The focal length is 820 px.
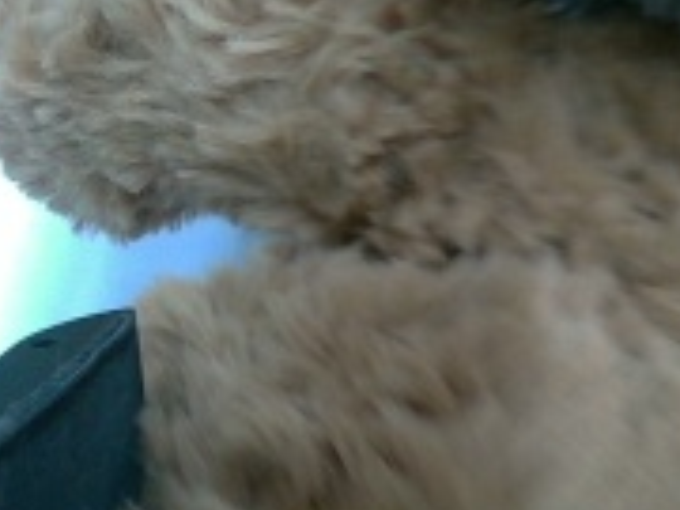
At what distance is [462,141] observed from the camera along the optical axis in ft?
0.344

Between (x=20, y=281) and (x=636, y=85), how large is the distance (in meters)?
0.166

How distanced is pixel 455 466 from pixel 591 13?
58 millimetres

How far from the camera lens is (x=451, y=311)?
97 millimetres

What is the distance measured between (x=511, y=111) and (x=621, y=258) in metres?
0.023

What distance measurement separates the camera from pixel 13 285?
0.215 metres

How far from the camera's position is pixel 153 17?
0.379ft

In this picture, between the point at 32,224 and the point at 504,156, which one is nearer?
the point at 504,156

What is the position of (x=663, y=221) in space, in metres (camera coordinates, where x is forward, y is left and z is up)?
(0.097, -0.040, 0.004)

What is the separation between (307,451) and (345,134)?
4.0 centimetres

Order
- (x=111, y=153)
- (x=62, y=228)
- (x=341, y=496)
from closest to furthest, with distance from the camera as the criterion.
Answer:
(x=341, y=496) → (x=111, y=153) → (x=62, y=228)

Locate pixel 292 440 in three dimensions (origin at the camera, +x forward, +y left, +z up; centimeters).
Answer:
(9.0, 0.5, -2.0)

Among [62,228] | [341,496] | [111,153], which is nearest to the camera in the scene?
[341,496]

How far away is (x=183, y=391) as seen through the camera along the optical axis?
9.7 centimetres

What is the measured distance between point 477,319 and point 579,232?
0.017 metres

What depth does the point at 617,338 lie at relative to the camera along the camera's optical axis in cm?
9.3

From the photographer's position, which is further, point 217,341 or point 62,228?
point 62,228

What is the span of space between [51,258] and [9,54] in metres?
0.100

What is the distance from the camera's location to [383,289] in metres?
0.101

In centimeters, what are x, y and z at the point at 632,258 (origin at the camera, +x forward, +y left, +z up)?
(9.7, -3.6, 0.0)

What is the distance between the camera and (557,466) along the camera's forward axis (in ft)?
0.279

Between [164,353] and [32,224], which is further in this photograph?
[32,224]

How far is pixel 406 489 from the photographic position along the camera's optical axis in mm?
85
